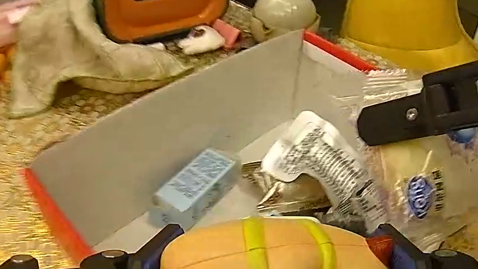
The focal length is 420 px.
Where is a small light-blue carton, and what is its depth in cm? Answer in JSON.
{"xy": [194, 187], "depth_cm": 32.8}
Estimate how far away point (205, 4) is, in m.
0.562
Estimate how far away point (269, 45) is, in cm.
36.5
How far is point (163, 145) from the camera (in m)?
0.320
